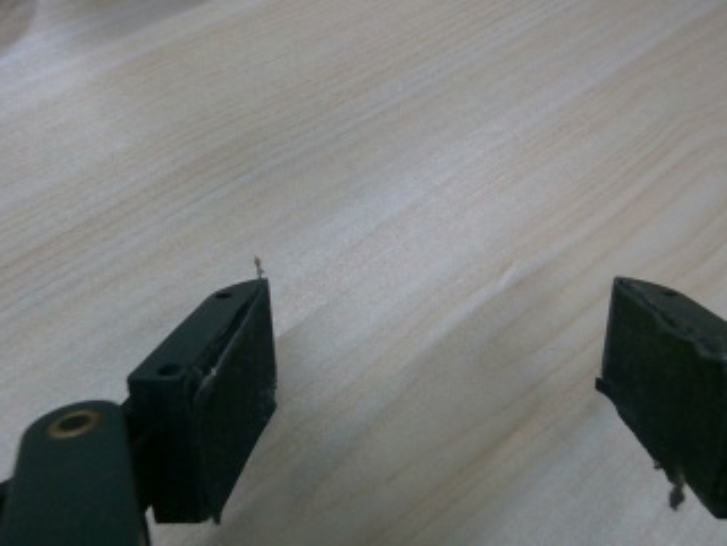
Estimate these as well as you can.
Prompt: please estimate depth for the point at (328, 342)
Response: about 11.8 cm

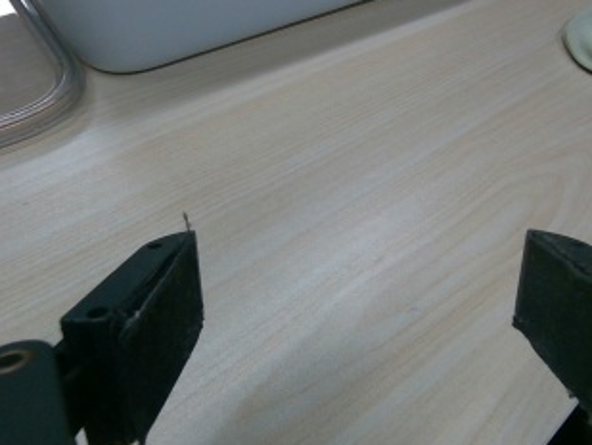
Prompt: please estimate depth for the point at (462, 217)
Response: about 19.2 cm

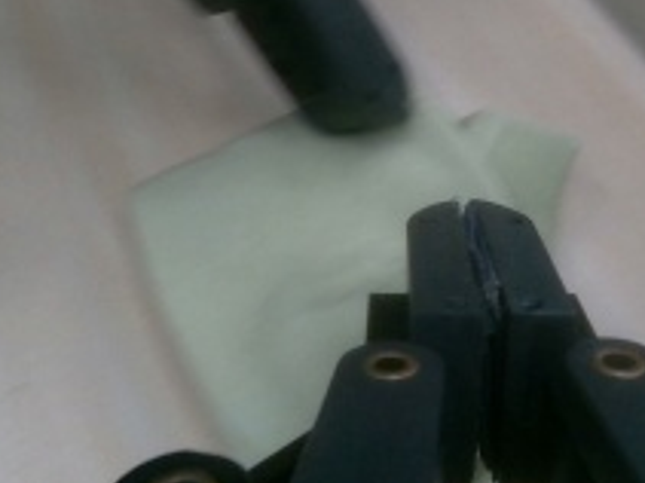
Prompt: please estimate depth for the point at (493, 22)
Response: about 19.2 cm

